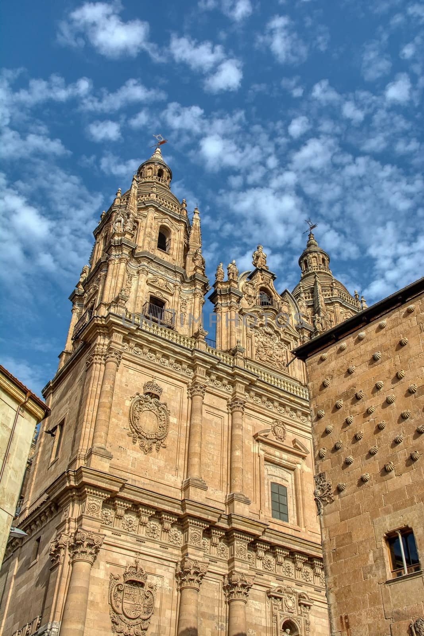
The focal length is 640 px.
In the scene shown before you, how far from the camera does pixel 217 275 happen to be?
1275 inches

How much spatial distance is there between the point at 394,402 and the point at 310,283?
29.1 meters

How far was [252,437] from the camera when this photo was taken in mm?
26438

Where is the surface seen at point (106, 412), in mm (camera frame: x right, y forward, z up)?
(-3755, 22688, -3365)

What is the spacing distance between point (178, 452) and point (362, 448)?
1185 centimetres

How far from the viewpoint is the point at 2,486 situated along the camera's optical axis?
1531cm

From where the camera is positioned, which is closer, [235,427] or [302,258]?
[235,427]

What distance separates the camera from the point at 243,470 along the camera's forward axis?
82.1 feet

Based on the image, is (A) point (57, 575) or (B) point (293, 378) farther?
(B) point (293, 378)

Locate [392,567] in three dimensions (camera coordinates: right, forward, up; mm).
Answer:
(3315, 11719, -4600)

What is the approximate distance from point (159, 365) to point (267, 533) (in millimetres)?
7629

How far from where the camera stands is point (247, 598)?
70.8 ft

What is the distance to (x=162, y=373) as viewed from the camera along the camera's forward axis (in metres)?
25.5

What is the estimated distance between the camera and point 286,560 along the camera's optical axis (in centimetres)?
2395

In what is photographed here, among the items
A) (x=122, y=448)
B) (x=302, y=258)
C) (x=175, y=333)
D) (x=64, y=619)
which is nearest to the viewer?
(x=64, y=619)

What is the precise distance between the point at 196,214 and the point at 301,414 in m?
13.1

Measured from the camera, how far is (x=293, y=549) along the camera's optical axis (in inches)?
946

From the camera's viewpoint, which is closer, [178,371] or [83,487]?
[83,487]

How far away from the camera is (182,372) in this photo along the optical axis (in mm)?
26047

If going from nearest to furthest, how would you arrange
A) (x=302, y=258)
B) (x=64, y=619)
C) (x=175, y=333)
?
(x=64, y=619)
(x=175, y=333)
(x=302, y=258)

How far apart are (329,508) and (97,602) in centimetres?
929

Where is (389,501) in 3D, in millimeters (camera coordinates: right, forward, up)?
(3397, 12195, -3515)

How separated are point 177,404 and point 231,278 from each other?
8.98 metres
